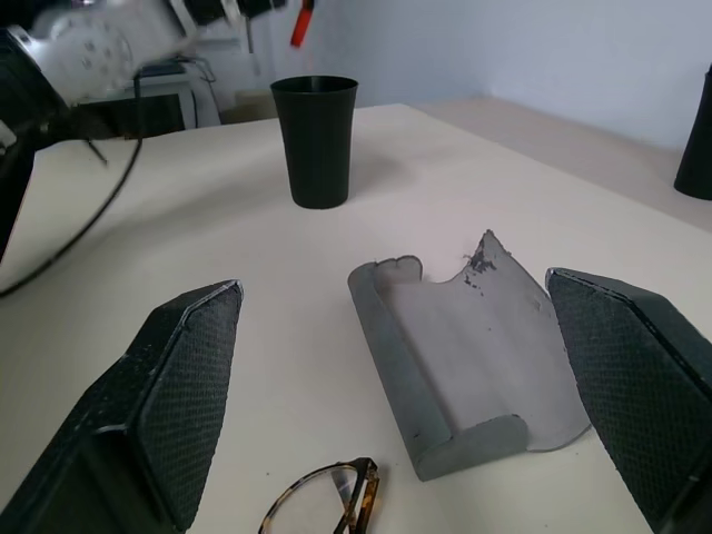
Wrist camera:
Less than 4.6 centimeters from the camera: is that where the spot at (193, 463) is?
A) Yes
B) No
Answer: B)
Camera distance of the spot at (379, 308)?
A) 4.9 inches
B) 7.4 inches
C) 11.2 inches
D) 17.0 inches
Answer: C)
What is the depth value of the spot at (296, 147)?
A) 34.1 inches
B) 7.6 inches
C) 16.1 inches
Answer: C)
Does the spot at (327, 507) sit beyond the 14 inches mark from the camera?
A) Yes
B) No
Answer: B)
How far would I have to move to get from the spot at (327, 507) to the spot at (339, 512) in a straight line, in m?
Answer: 0.006 meters.
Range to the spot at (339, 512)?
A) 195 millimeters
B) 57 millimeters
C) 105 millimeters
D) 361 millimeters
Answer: A)
